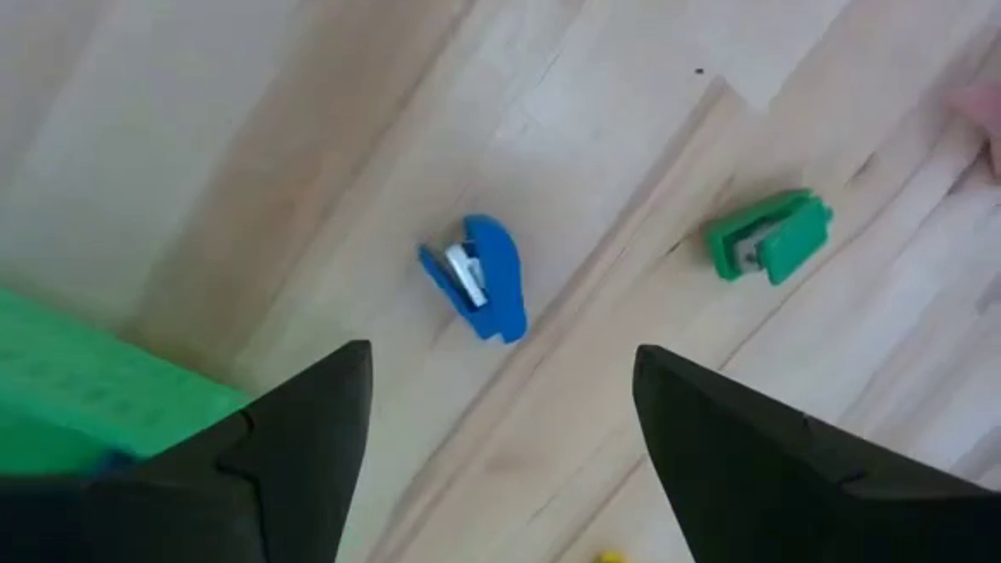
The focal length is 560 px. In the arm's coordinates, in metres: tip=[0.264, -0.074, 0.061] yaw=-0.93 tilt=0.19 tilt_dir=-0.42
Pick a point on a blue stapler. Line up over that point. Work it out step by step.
Blue stapler: pixel (476, 273)
Spot straight below the gripper: (454, 280)
Gap right in the image ≈ 0.006 m
Gap up in the image ≈ 0.002 m
Image right, in the arm's axes = (cos(yaw), sin(yaw)) = (cos(-0.93), sin(-0.93)) = (0.598, -0.802)
Image up, in the arm's axes = (-sin(yaw), cos(yaw)) = (0.802, 0.598)
Move = gap right × image right + gap up × image up = 0.006 × (0.598, -0.802) + 0.002 × (0.802, 0.598) = (0.005, -0.004) m
Goal = tip + move = (0.264, -0.074) + (0.005, -0.004) = (0.269, -0.078) m
Length of the move = √(0.005² + (-0.004)²) = 0.006 m
Lined up already (within 0.02 m)? 0.006 < 0.02, so yes
